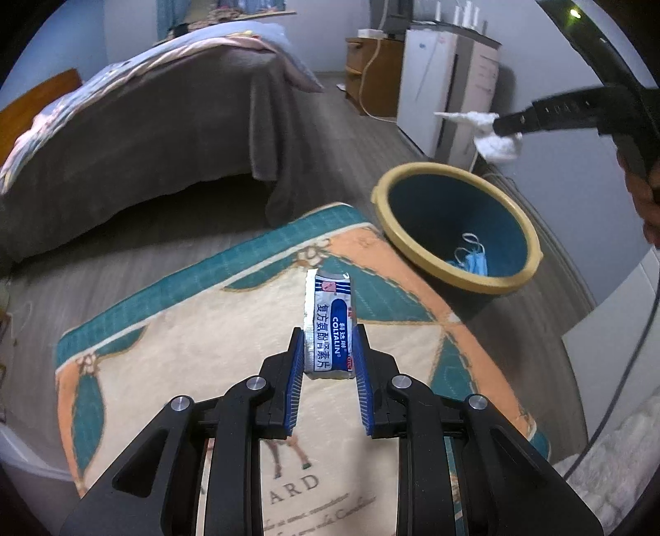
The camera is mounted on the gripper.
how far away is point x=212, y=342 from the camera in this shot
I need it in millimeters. 231
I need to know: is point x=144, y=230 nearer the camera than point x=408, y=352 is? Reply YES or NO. NO
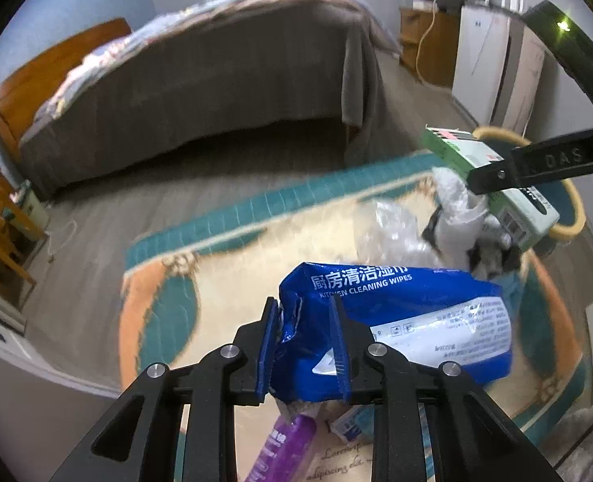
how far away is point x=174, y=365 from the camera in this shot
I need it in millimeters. 202
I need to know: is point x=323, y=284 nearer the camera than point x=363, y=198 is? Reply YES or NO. YES
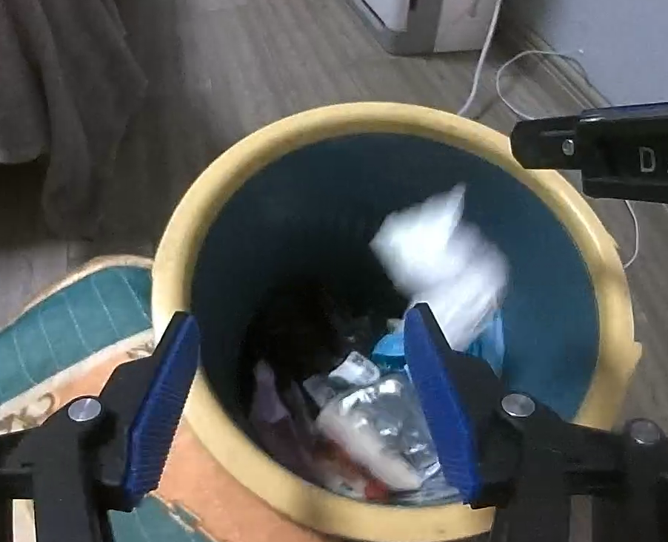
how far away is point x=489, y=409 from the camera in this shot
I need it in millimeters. 83
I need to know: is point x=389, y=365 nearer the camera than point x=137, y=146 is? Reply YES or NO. YES
